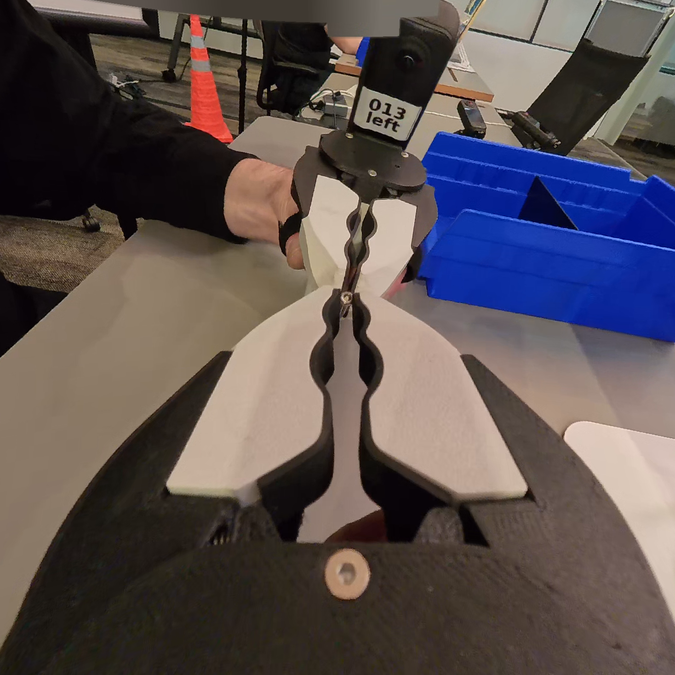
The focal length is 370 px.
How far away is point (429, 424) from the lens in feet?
0.255

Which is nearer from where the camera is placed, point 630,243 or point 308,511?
point 308,511

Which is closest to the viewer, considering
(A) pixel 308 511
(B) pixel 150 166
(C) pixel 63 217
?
(A) pixel 308 511

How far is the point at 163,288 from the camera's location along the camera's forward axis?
0.322 metres

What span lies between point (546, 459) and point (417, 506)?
0.026 metres

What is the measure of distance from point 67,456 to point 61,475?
0.011 meters

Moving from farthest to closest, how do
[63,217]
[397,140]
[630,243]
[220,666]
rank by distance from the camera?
[63,217] → [630,243] → [397,140] → [220,666]

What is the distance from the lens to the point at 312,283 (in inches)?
7.23

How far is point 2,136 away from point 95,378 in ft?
0.724

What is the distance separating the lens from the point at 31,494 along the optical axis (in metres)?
0.202

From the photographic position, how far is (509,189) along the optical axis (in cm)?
46.3

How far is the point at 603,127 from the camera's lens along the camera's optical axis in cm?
424.8

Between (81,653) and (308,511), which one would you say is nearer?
(81,653)

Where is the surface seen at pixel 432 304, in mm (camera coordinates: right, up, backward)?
(96, 34, -362)

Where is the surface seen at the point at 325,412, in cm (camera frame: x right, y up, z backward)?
(-0.2, -1.6, -8.1)

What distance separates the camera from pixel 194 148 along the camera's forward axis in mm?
339

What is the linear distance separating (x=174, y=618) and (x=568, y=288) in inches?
14.87

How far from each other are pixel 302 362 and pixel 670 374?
0.405 meters

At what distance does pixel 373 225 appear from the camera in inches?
8.05

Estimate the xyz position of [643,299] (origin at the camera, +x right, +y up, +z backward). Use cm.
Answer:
(28.4, 3.6, -33.2)

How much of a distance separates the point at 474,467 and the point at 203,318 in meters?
0.274

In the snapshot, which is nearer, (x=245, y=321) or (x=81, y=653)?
(x=81, y=653)

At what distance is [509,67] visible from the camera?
4088 mm
